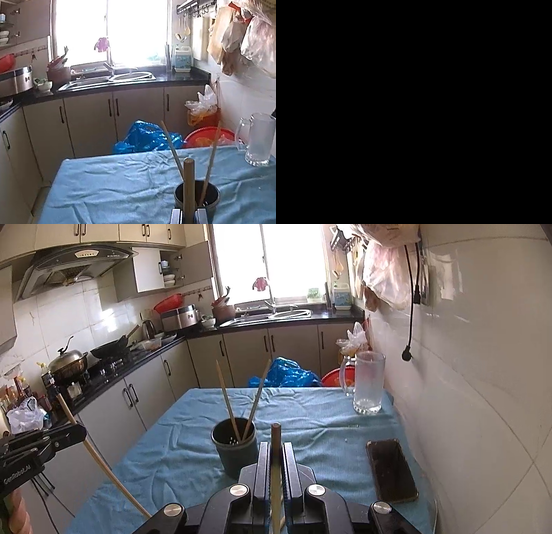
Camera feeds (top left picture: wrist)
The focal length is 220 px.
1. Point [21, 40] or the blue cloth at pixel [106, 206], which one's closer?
the blue cloth at pixel [106, 206]
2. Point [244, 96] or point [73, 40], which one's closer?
point [244, 96]
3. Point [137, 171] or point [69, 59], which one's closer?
point [137, 171]
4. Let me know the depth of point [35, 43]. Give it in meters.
1.90 m
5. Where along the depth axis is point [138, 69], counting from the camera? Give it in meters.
2.03 m
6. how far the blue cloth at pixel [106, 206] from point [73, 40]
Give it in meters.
1.91 m
